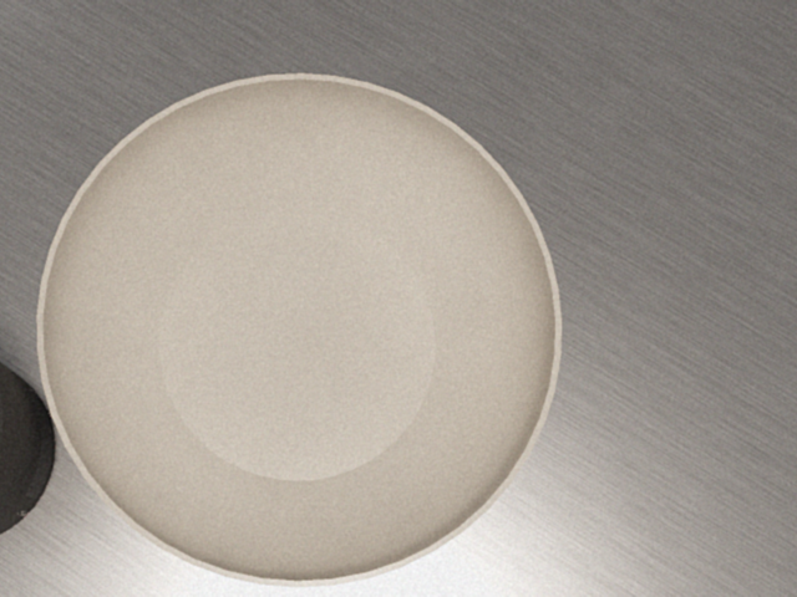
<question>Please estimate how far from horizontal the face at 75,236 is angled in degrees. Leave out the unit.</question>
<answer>77</answer>
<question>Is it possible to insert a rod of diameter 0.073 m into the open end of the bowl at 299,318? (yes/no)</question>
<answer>Yes</answer>
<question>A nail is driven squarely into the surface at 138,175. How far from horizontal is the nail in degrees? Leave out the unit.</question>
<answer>32</answer>
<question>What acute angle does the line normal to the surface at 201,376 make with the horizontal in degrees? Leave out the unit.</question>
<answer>90</answer>
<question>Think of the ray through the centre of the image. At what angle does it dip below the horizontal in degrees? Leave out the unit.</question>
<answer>76</answer>
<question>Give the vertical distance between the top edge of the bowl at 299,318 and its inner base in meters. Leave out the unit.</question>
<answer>0.034</answer>
